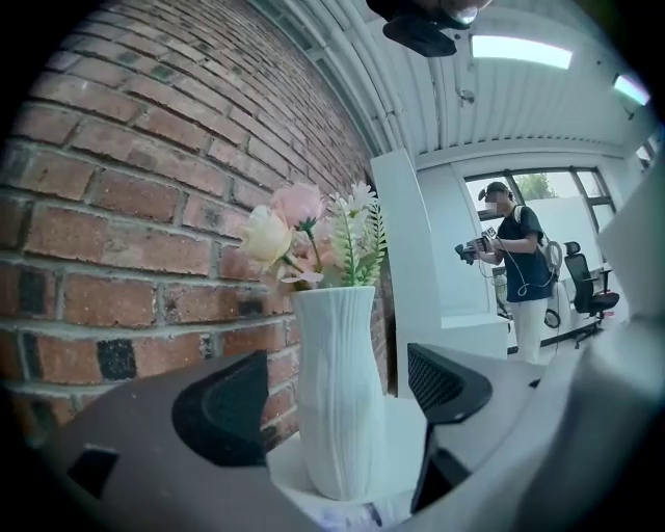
Work out how far the vase is from the camera's viewpoint. Report lengths in millimetres. It may not be in the frame, in which case answer "unknown". 110 mm.
What's the distance to pixel (206, 304) from the camera position (millimetres)? 159 mm.
How far does pixel (379, 413) lie from the point of view of this shot (millimetres)? 113 mm.
So how far is pixel (351, 164) from the flowers located at (307, 234) (millimetres)? It may not be in the frame, in which case answer "unknown". 874 mm.
